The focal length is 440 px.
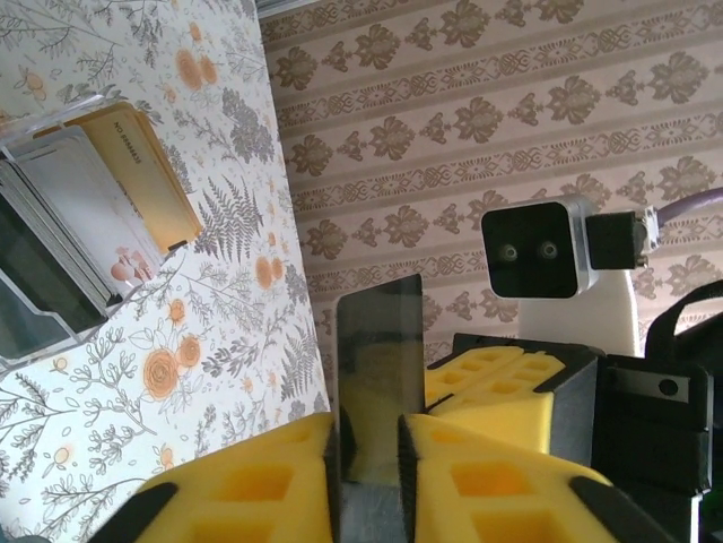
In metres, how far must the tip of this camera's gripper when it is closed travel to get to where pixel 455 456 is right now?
0.028

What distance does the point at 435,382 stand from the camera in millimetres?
152

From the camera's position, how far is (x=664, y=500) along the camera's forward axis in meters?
0.146

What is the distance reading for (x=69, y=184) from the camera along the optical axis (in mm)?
226

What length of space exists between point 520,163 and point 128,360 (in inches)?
22.65

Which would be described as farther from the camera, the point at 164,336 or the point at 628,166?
the point at 628,166

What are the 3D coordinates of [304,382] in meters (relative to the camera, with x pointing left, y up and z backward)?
(0.087, -0.158, -0.628)

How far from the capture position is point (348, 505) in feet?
0.276

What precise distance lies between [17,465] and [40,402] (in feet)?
0.112

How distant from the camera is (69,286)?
0.225m

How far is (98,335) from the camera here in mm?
302

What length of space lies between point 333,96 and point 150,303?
1.592ft

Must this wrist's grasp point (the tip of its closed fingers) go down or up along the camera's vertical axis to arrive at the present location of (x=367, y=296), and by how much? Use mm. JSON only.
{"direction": "up", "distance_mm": 29}

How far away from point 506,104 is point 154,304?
1.824ft

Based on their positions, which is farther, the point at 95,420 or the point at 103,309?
the point at 95,420

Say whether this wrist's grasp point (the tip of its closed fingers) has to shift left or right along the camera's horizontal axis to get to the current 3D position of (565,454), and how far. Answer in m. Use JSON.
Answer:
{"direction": "right", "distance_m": 0.061}

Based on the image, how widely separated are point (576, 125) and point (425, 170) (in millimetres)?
227

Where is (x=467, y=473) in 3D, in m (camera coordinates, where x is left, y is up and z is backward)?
(-0.016, -0.032, -0.069)

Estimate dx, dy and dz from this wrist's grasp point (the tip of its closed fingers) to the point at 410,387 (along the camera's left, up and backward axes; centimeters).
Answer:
(-0.9, 0.6, -1.3)

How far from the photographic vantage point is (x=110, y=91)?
0.343 meters

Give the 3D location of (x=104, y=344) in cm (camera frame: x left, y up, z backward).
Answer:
(18.3, -5.1, -30.6)

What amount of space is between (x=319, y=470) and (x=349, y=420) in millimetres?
18

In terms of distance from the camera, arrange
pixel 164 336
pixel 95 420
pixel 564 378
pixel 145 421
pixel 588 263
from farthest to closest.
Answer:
pixel 164 336 → pixel 145 421 → pixel 95 420 → pixel 588 263 → pixel 564 378

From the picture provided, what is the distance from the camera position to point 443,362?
0.564 ft

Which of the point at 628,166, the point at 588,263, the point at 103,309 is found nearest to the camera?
the point at 588,263

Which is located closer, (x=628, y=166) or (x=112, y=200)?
(x=112, y=200)

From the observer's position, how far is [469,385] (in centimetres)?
14.5
